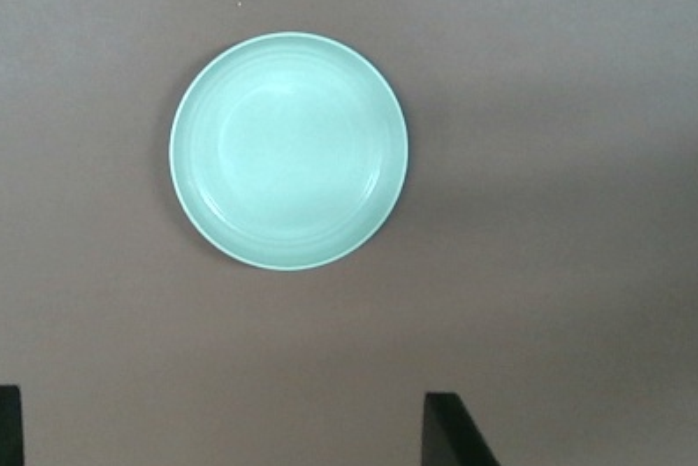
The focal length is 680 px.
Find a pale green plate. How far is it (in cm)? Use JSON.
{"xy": [289, 143], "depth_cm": 53.0}
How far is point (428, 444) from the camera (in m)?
0.135
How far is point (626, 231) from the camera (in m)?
0.537
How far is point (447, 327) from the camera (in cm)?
55.2
